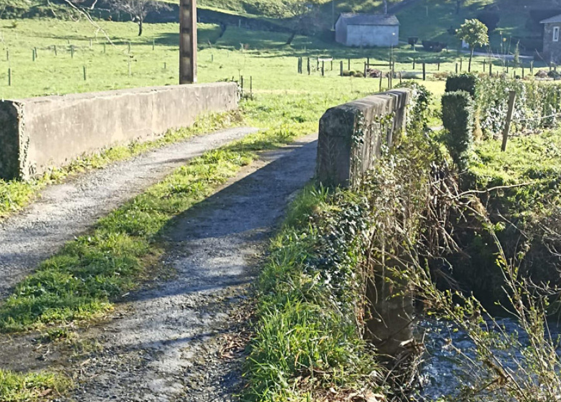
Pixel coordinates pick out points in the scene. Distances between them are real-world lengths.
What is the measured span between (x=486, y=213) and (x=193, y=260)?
629 centimetres

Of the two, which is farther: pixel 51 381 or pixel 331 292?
pixel 331 292

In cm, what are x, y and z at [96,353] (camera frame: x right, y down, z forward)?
(-128, 106, 507)

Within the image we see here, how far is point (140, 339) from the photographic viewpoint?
530 cm

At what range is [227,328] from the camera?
18.3 ft

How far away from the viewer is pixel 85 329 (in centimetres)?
545

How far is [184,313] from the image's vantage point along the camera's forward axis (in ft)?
19.0

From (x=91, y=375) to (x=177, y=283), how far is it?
1745mm

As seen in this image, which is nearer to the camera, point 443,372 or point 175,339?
point 175,339

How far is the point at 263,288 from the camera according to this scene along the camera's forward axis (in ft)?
20.2

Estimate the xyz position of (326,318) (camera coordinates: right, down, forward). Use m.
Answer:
(0.36, 0.91, 5.65)

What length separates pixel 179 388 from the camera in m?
4.68

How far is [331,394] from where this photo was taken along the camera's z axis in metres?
4.77

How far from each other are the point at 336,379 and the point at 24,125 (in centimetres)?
573

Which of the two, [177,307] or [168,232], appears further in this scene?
[168,232]

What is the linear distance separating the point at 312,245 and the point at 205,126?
9142 mm

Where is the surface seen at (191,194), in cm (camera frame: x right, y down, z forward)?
(-114, -8, 936)

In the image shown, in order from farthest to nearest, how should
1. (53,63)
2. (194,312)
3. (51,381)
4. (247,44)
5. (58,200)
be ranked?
1. (247,44)
2. (53,63)
3. (58,200)
4. (194,312)
5. (51,381)

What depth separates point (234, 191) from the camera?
9.74 m

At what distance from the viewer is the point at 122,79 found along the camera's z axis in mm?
34423

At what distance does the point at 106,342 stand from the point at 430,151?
8.10 meters

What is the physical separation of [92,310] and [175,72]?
3505 centimetres

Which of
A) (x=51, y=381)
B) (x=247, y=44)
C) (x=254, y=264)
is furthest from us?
(x=247, y=44)
